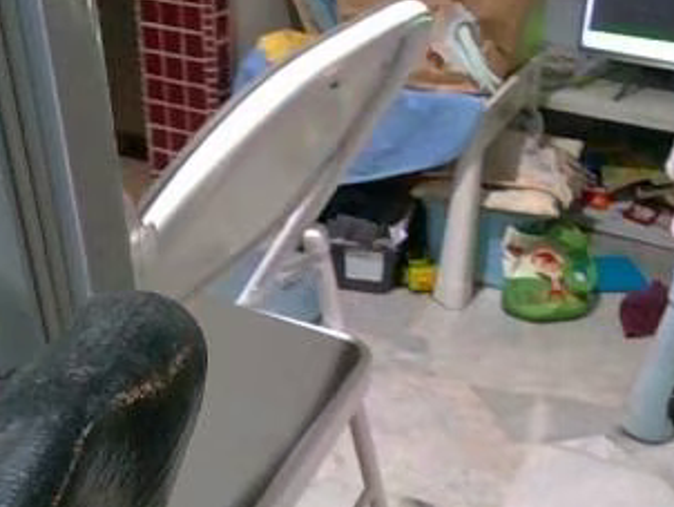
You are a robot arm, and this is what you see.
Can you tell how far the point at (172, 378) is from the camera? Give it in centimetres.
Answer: roughly 9.2 cm
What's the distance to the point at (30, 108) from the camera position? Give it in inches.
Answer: roughly 9.4 in
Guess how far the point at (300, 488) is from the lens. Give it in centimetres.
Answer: roughly 72.9 cm
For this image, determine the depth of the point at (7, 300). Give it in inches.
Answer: roughly 10.3 in
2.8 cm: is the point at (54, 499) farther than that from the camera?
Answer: yes
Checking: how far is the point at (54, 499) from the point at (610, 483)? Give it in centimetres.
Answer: roughly 128.8 cm
